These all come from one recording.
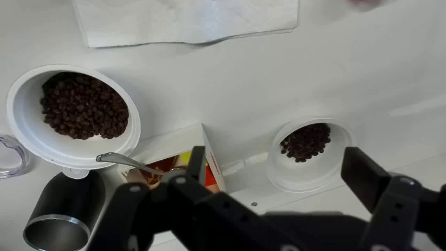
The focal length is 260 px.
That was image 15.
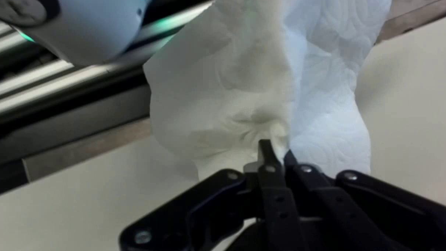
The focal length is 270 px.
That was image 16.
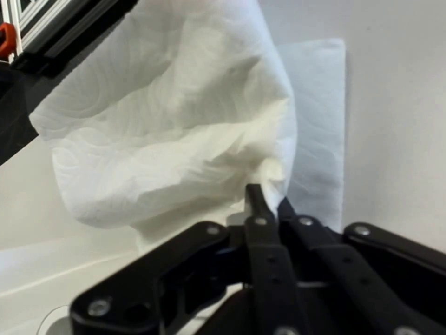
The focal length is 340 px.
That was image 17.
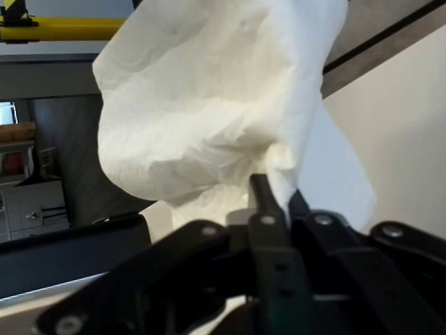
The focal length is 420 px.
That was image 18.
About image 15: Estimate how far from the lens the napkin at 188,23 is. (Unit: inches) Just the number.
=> 12.8
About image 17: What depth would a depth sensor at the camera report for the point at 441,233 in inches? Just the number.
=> 5.7
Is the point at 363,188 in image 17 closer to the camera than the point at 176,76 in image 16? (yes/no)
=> Yes.
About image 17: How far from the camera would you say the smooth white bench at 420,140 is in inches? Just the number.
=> 5.9
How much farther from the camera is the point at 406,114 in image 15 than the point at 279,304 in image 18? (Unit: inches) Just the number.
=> 15.4
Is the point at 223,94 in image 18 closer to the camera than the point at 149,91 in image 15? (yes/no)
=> Yes.
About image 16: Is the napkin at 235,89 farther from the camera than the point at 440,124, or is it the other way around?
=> point at 440,124
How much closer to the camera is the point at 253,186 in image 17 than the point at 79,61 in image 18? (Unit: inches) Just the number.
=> 109.5
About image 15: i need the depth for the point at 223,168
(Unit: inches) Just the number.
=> 19.0
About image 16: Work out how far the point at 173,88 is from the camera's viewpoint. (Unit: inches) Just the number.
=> 7.6
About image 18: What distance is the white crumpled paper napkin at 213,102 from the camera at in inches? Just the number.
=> 7.2
